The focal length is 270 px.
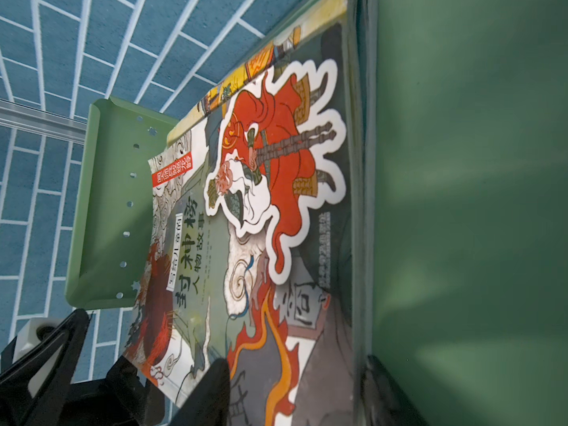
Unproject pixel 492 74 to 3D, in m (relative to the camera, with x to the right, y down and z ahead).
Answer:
(0.065, -0.040, 0.082)

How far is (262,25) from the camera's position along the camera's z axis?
0.302 m

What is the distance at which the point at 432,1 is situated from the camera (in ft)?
0.325

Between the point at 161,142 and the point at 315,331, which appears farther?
the point at 161,142

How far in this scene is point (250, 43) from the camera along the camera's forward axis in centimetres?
32.9

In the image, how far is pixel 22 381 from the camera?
0.533 feet

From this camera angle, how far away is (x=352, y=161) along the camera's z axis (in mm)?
101

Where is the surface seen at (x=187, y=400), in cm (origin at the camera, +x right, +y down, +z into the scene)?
(-2.7, 4.9, 7.4)

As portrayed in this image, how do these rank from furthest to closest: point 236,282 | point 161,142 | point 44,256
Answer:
point 44,256
point 161,142
point 236,282

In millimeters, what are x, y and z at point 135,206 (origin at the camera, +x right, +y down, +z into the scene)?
(-163, -6, 299)

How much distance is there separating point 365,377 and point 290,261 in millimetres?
49

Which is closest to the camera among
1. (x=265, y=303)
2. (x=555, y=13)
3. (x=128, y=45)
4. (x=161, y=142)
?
(x=555, y=13)

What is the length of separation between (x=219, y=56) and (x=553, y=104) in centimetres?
35.9

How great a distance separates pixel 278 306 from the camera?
0.118 meters

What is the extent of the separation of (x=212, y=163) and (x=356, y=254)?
12.4 centimetres

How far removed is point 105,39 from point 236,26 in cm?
16.7

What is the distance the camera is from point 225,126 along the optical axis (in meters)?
0.175

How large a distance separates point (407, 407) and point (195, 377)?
0.427ft

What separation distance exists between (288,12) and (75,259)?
0.314 m

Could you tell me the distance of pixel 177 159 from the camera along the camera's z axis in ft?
0.789

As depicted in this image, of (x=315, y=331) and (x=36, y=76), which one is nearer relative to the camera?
(x=315, y=331)

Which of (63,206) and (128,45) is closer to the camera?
(128,45)

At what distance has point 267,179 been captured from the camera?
0.442ft
